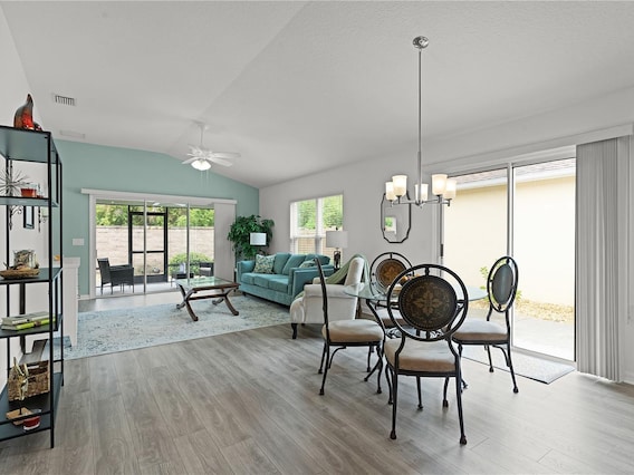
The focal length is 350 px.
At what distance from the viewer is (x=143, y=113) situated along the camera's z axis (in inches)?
217

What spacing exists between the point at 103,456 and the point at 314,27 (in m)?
3.50

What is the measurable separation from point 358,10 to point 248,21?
1.03 meters

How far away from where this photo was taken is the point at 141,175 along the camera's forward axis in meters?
7.82

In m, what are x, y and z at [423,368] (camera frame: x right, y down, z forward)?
(0.68, 0.83, 2.21)

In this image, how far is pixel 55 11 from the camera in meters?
3.09

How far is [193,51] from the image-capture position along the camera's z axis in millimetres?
3667

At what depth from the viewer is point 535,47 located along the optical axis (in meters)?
2.74

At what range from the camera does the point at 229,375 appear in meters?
3.24

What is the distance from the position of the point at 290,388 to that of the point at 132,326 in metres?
3.10

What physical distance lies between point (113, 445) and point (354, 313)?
281cm

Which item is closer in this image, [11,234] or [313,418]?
[313,418]

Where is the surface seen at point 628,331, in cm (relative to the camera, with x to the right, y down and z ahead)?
(271, 82, 295)

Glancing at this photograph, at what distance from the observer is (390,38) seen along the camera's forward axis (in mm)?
2999

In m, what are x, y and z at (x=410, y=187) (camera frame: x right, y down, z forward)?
(1.34, -0.71, 5.02)

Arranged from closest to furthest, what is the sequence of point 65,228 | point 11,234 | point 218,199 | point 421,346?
1. point 421,346
2. point 11,234
3. point 65,228
4. point 218,199

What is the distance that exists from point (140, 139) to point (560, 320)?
7457mm

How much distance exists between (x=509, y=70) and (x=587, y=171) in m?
1.17

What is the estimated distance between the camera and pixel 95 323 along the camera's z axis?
5136 millimetres

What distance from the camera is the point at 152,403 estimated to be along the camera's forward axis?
2729 millimetres

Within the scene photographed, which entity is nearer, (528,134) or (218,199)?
(528,134)

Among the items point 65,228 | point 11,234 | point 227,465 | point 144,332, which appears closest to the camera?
point 227,465
